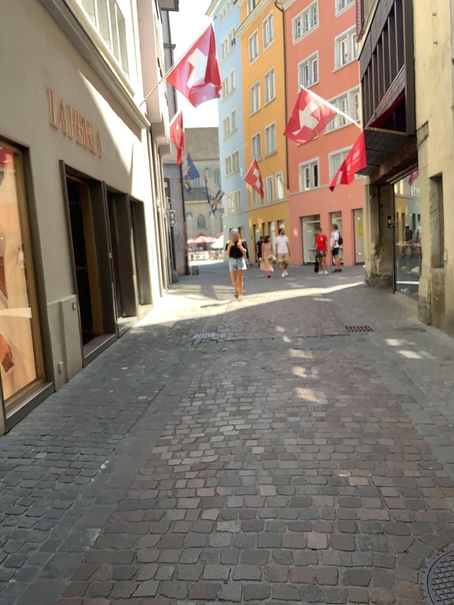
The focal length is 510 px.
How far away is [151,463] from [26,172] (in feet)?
9.90

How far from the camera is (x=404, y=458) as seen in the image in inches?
122

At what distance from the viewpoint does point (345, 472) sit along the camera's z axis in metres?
2.92

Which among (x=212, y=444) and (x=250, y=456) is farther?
(x=212, y=444)

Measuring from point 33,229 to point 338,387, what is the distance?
3.18m

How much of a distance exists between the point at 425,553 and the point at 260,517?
76 cm

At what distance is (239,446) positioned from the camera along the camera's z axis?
338cm

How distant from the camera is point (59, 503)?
2.77 m

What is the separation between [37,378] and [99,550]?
2900 mm

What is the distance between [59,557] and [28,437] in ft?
5.17

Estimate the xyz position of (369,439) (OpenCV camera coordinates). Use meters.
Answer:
(0.94, 0.92, 3.39)

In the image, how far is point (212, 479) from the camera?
2926 millimetres

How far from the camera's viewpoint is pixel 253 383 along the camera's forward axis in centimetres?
488

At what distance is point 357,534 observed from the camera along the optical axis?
231 cm

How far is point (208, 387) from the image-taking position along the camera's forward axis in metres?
4.83

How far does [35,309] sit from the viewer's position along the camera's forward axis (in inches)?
188

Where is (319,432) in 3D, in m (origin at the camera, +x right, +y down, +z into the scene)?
(0.64, 0.92, 3.54)

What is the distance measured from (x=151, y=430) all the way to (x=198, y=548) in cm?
161

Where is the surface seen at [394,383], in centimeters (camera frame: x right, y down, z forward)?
(151, 74, 461)
